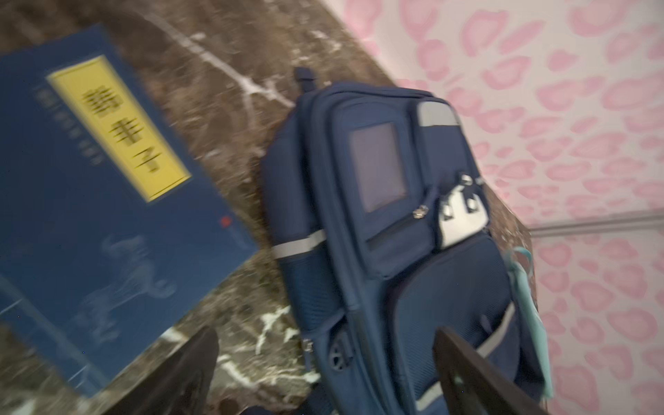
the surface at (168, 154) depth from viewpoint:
17 cm
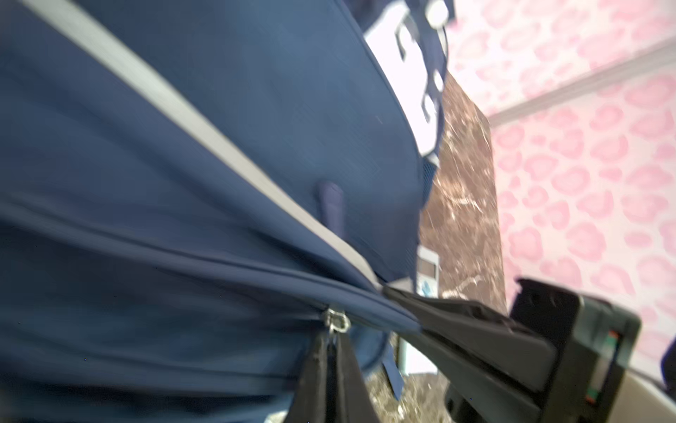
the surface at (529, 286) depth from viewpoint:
15 cm
